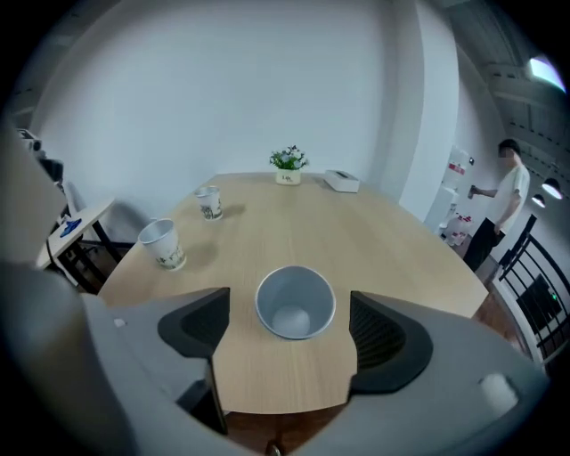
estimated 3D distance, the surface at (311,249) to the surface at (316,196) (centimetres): 31.8
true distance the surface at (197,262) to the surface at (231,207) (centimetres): 23.8
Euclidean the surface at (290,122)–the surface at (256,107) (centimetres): 21.5
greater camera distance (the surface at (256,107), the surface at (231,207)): surface at (256,107)
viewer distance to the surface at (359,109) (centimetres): 58.2
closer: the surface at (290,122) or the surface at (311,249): surface at (311,249)
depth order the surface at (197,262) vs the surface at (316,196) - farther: surface at (316,196)
